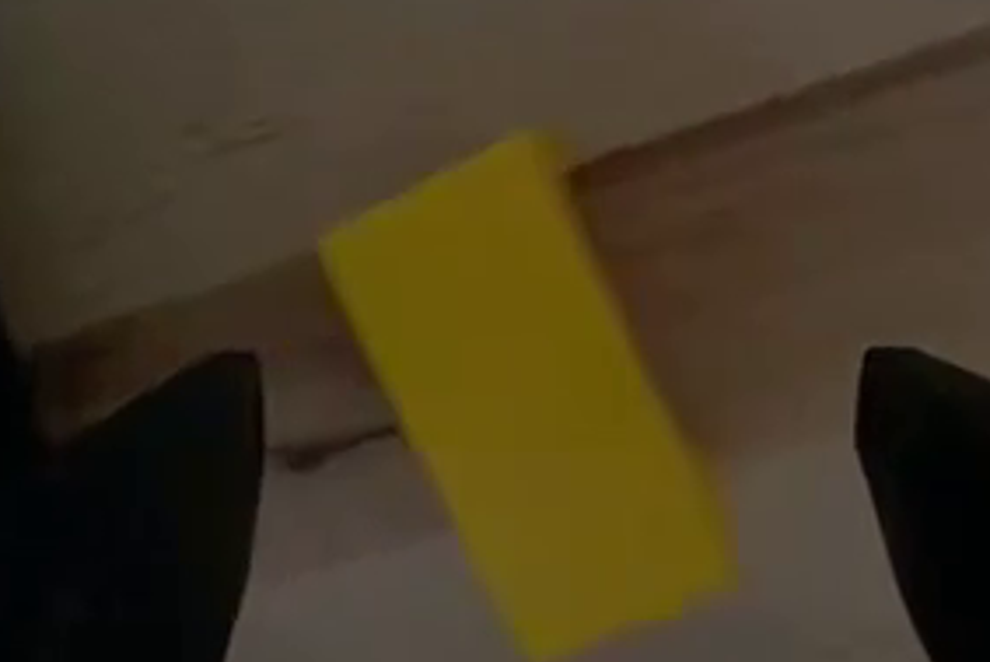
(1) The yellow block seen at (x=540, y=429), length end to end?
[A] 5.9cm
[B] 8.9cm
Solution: A
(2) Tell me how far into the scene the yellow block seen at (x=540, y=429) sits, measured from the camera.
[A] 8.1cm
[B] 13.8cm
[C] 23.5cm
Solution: B
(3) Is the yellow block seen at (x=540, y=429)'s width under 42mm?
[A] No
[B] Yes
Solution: B
